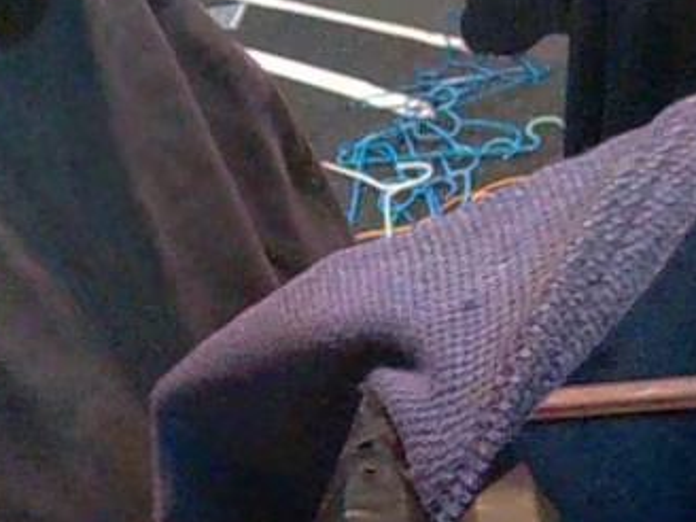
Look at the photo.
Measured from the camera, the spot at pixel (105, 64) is 244 mm away.
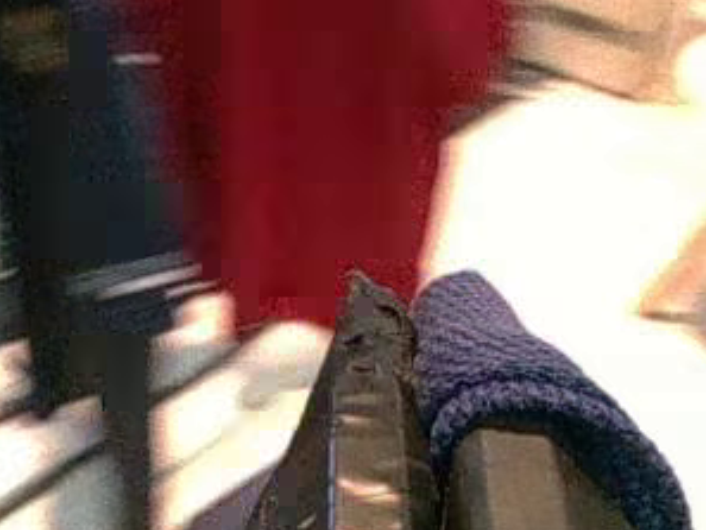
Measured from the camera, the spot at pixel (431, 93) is 824 mm away.
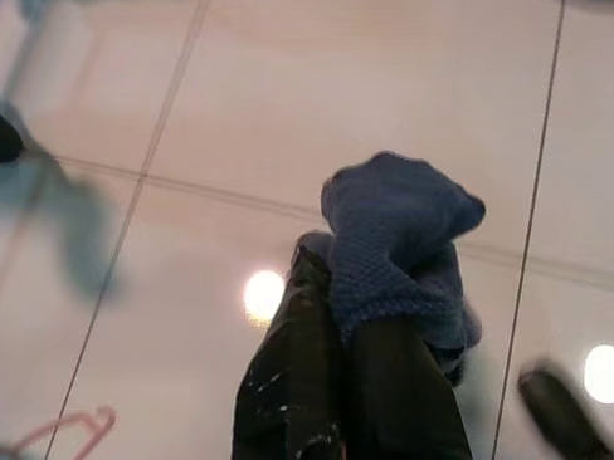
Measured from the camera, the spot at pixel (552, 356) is 669 mm away.
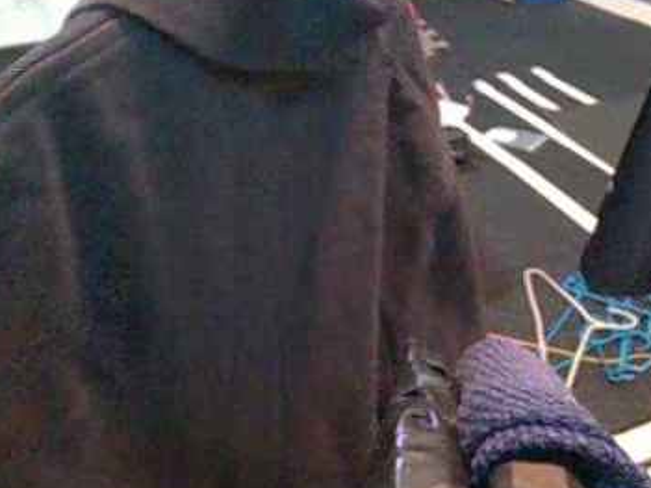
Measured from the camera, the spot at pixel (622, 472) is 72 mm away.
